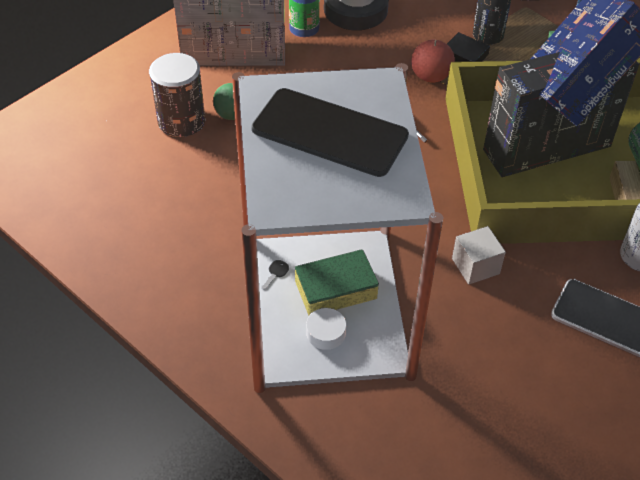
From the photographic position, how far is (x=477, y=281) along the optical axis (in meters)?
1.32

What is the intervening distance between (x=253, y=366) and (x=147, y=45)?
0.70m

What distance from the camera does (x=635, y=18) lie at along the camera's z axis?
4.101 feet

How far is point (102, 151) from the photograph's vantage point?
4.812ft

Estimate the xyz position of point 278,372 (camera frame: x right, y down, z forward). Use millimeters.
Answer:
(-52, 166, 1213)

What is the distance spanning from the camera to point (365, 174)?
102.3 cm

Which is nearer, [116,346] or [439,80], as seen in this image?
[439,80]

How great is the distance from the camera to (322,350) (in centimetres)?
123.4

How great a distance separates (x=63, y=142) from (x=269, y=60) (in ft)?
1.17

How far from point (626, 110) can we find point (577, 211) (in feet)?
1.00

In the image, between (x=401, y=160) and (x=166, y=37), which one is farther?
(x=166, y=37)

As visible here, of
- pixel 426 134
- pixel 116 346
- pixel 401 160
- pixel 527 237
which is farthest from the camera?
pixel 116 346

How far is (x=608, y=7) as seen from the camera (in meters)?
1.32

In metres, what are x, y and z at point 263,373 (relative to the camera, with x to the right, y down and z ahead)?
(-0.068, 0.162, 1.176)

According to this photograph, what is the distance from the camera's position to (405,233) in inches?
54.01

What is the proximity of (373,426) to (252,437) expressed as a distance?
5.78 inches

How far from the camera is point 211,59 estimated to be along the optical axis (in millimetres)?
1583

